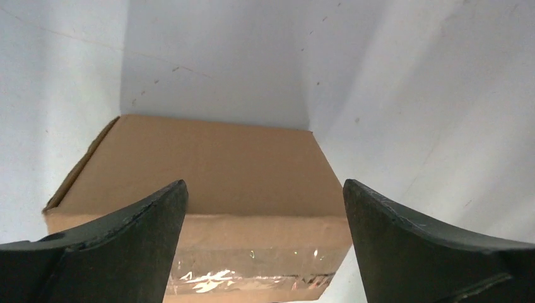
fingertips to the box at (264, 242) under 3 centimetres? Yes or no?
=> No.
